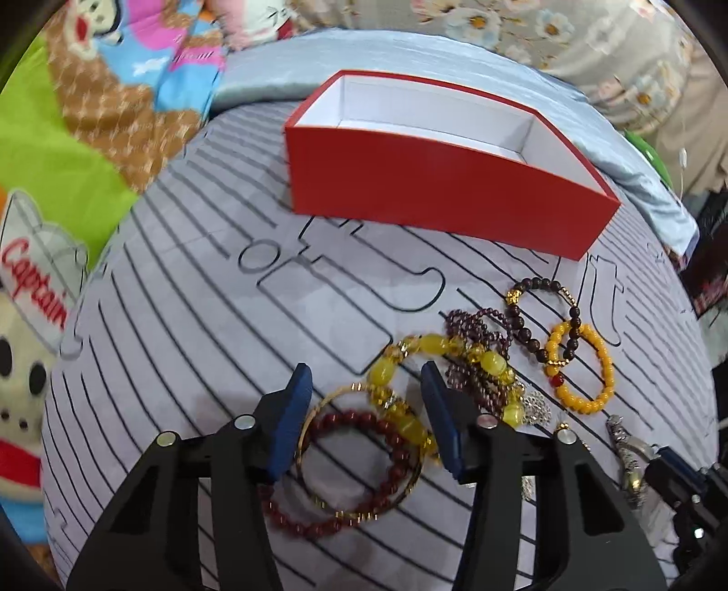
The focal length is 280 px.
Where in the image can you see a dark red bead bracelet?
[346,472]

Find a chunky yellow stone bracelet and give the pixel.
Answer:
(434, 344)

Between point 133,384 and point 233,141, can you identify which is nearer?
point 133,384

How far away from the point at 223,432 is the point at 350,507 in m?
0.067

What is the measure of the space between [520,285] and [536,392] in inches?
2.63

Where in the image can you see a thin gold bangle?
(359, 454)

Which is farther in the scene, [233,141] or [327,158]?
[233,141]

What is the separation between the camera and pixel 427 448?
10.6cm

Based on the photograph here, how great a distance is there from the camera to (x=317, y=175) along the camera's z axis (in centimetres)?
15.2

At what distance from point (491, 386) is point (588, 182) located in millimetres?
187

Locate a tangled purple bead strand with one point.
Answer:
(464, 324)

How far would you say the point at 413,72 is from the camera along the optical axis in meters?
0.338

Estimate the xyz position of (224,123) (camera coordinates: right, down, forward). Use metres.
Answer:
(-0.175, -0.215, 0.270)

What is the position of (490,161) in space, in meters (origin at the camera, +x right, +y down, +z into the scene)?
(0.069, -0.072, 0.128)

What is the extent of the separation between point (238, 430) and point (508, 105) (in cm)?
35.8

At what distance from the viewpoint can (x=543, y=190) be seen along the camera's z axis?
135 mm

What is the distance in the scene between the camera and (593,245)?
195 mm

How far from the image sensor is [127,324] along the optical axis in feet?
0.408

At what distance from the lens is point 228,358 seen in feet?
0.408

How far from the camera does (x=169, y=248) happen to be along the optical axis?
15.7 centimetres

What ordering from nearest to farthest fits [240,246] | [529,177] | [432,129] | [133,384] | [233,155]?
[133,384]
[529,177]
[240,246]
[233,155]
[432,129]
